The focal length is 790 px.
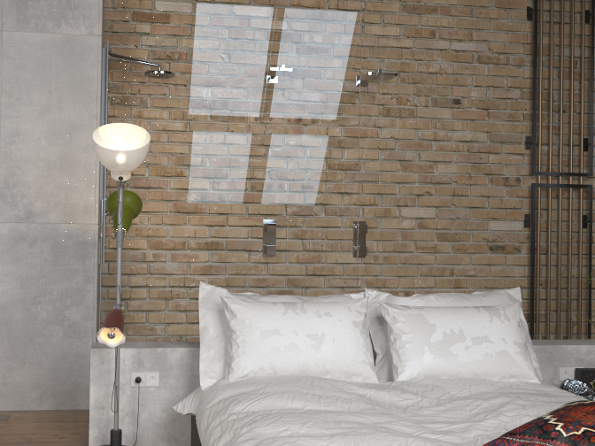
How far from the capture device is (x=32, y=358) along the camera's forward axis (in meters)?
4.53

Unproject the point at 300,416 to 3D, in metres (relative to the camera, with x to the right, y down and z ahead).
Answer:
(0.01, 0.72, 2.93)

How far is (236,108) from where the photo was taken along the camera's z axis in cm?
416

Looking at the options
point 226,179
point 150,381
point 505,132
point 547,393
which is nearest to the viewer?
point 547,393

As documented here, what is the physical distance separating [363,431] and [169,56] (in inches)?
89.5

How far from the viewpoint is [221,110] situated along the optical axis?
13.6 feet

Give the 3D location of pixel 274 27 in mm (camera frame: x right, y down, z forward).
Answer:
(-127, -1047, 4202)

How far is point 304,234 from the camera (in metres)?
4.24

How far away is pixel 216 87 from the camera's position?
413 cm

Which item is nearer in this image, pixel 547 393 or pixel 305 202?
pixel 547 393

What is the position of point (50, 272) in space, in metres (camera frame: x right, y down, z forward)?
(-1.46, 0.29, 4.55)

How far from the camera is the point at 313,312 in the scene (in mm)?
3702

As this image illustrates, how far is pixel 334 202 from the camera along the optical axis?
4.28 m

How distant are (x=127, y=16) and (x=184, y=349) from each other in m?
1.74

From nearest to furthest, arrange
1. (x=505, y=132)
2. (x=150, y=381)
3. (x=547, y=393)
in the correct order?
(x=547, y=393)
(x=150, y=381)
(x=505, y=132)

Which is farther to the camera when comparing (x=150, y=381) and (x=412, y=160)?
(x=412, y=160)

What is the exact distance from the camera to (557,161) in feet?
15.0

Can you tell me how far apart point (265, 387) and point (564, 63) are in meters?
2.60

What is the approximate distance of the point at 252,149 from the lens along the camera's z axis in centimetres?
418

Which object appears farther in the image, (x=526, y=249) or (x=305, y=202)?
(x=526, y=249)

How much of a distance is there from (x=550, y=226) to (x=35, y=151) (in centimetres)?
300

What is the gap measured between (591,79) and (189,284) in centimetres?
257

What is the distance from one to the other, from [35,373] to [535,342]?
2.86 metres
